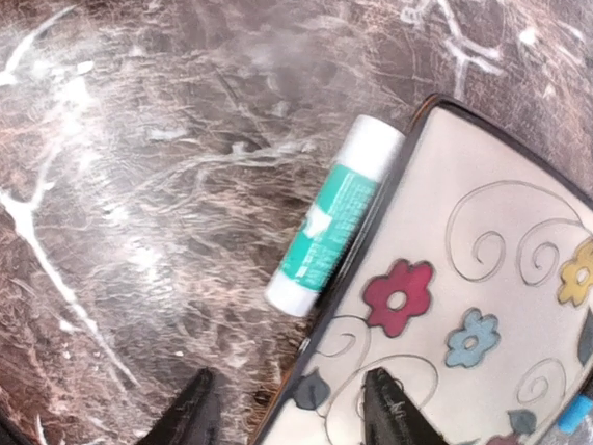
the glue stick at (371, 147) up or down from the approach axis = up
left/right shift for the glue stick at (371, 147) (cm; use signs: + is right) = 2.9
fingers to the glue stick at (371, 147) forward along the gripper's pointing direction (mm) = 62
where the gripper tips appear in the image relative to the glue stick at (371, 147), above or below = below
